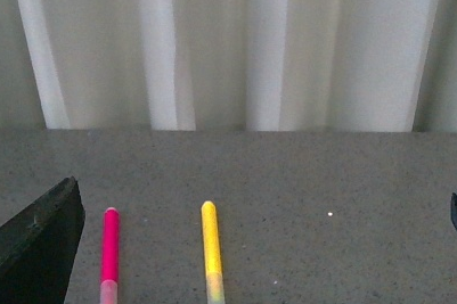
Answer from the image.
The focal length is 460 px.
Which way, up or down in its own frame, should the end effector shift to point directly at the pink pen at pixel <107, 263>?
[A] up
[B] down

B

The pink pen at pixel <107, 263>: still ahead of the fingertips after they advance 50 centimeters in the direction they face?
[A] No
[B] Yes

A

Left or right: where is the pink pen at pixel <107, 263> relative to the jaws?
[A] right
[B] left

B

